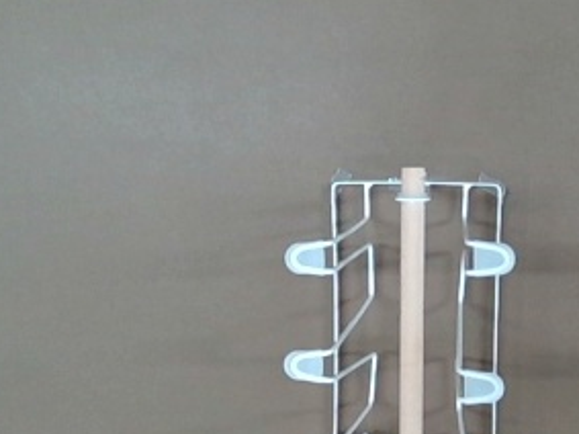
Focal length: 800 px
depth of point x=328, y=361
About 638 millimeters.
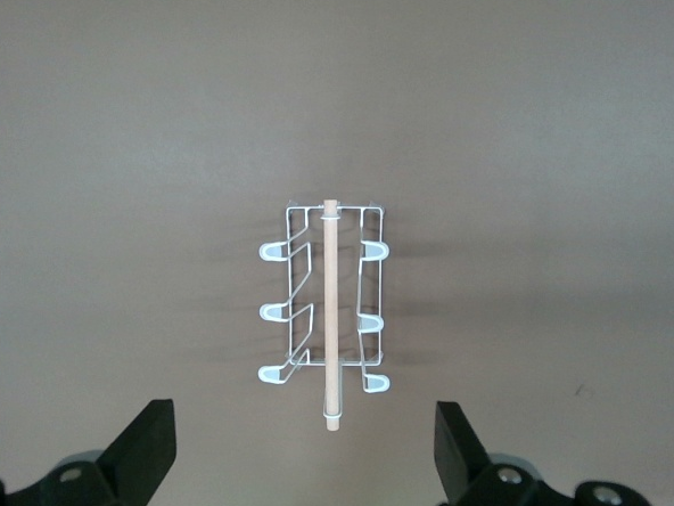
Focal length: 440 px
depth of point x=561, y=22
About 577 millimeters.
